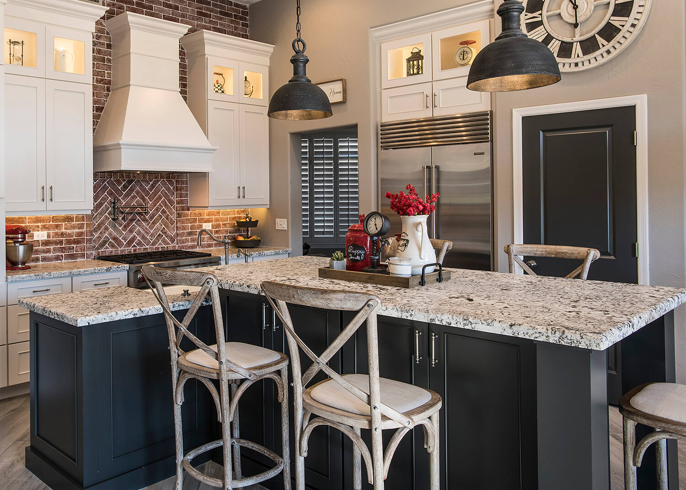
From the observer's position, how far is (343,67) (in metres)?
5.25

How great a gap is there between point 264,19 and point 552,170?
3672 millimetres

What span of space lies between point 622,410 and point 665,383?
0.95 ft

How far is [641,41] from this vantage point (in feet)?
11.7

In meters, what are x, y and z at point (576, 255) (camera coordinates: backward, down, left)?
(-2.87, 0.05, -1.22)

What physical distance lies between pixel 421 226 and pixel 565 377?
1.05 metres

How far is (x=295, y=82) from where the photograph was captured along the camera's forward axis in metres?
3.13

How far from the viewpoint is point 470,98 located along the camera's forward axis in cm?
441

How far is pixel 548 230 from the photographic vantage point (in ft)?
13.2

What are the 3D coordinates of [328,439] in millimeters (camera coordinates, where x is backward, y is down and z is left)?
(-2404, 847, 63)

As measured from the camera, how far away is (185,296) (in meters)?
2.87

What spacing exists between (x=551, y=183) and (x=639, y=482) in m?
2.31

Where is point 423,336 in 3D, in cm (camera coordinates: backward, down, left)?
(-210, 35, -31)

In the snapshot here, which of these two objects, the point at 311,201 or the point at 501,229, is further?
the point at 311,201

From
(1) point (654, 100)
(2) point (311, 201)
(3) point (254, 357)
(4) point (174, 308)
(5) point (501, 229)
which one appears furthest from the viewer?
(2) point (311, 201)

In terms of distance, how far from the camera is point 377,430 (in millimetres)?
1644

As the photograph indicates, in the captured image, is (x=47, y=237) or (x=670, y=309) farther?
(x=47, y=237)

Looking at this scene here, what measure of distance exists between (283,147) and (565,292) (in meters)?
4.14

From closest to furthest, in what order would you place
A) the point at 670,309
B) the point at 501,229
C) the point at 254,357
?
the point at 670,309, the point at 254,357, the point at 501,229

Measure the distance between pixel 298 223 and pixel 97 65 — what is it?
2407 millimetres

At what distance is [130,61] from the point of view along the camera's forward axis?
4824mm

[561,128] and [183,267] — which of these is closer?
[561,128]

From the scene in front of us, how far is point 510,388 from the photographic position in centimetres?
188
